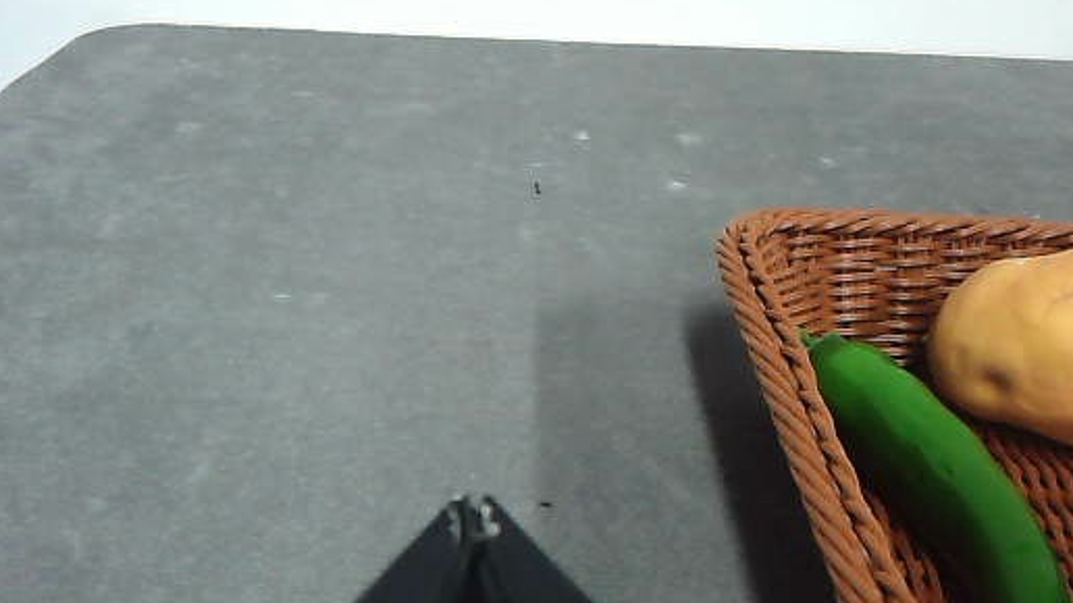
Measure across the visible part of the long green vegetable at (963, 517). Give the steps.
Actual size ≈ 3.1 cm
Opposite edges: (920, 540), (1017, 489)
Size in pixels = √((1017 − 920)² + (540 − 489)²) = 110 px
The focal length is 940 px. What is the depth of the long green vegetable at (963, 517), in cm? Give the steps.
Depth = focal length × actual size / size in pixels = 940 × 3.1 / 110 = 26.5 cm
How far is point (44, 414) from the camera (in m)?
0.338
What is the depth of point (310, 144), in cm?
55.4
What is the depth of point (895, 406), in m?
0.287
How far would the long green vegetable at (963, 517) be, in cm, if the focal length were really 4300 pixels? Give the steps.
Depth = focal length × actual size / size in pixels = 4300 × 3.1 / 110 = 121.2 cm
